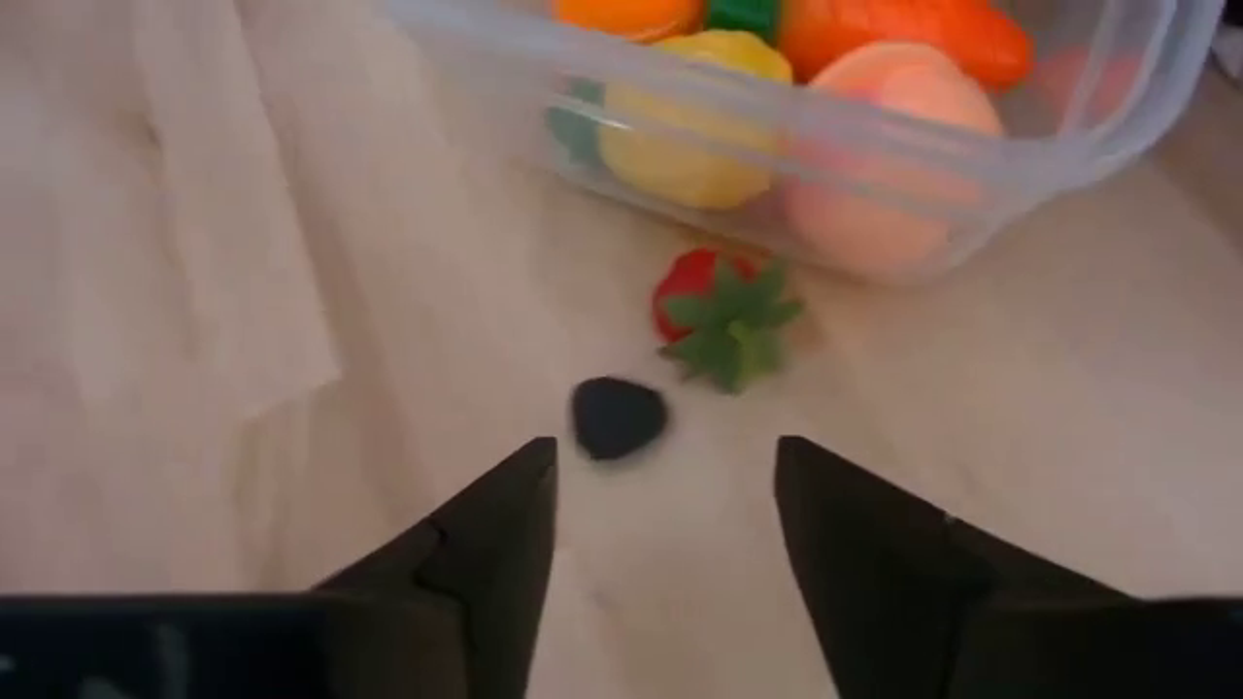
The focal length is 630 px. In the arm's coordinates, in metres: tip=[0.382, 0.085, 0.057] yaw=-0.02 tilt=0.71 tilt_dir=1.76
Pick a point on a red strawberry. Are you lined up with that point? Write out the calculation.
Red strawberry: pixel (723, 311)
Spot straight below the gripper: (702, 504)
Error right in the image ≈ 0.008 m
Error up in the image ≈ 0.050 m
Image right, in the arm's axes = (cos(yaw), sin(yaw)) = (cos(-0.02), sin(-0.02)) = (1.000, -0.020)
Image up, in the arm's axes = (-sin(yaw), cos(yaw)) = (0.020, 1.000)
Move = error right × image right + error up × image up = 0.008 × (1.000, -0.020) + 0.050 × (0.020, 1.000) = (0.009, 0.050) m
New position = tip + move = (0.382, 0.085) + (0.009, 0.050) = (0.391, 0.135) m
Distance to move = √(0.009² + 0.050²) = 0.051 m
Lined up (within 0.02 m)? 0.051 ≥ 0.02, so no
